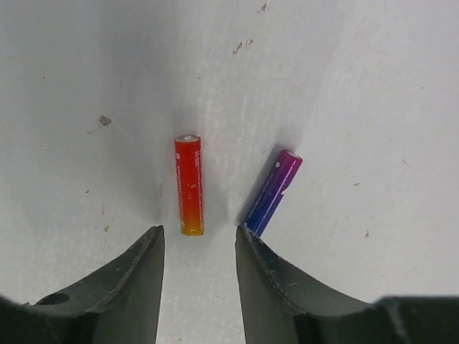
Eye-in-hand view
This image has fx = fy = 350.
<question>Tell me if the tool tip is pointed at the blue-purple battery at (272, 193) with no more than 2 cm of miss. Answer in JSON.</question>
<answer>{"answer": false}</answer>
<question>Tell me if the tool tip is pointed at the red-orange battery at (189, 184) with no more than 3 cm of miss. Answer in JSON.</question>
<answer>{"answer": true}</answer>
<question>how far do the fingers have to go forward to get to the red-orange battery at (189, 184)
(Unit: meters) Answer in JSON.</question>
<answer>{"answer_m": 0.012}</answer>
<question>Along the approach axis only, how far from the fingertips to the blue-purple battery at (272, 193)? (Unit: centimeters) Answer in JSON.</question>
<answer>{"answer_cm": 1.6}</answer>
